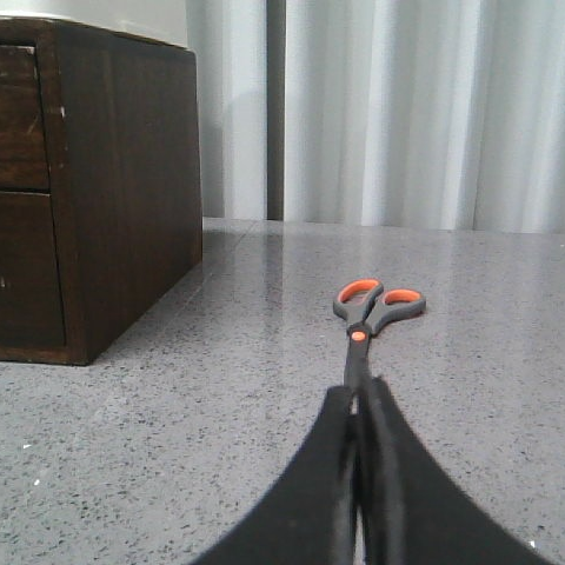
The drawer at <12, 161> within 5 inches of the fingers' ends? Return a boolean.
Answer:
false
